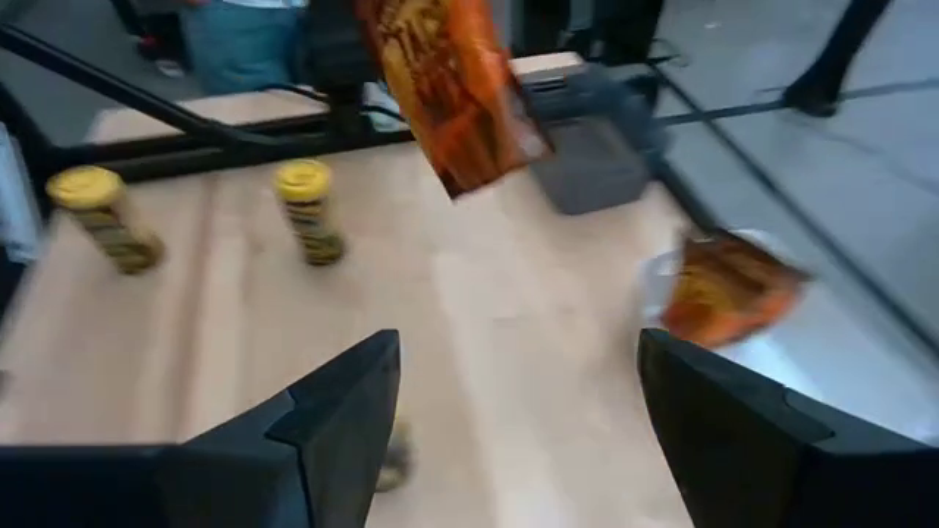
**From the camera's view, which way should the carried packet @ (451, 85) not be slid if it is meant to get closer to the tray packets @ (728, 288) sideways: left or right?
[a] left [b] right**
[a] left

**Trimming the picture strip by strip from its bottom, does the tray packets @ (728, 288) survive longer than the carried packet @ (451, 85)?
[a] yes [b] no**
[b] no

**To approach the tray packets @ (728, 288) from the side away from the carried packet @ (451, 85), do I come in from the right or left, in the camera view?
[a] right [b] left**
[a] right

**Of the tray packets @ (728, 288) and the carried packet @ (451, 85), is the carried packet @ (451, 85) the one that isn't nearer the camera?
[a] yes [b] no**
[b] no

